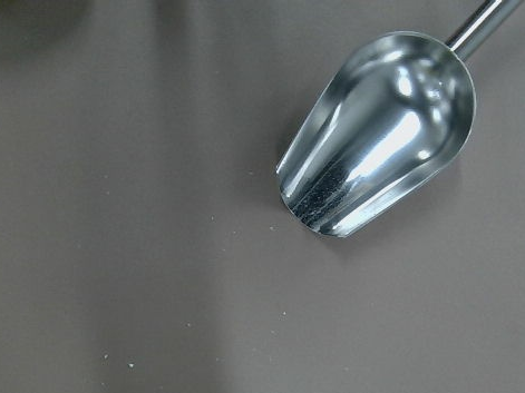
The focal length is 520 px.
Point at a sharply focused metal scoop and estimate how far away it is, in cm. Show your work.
Location: (378, 135)
Opposite edges: (345, 62), (461, 148)
Span in pixels = √((461 - 345)² + (148 - 62)²) = 144 px
True span ≈ 9.6 cm
Distance = focal length × true span / span in pixels = 520 × 9.6 / 144 = 34.7 cm
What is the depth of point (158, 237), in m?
0.378
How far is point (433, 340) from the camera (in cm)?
38.2
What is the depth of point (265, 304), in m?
0.380
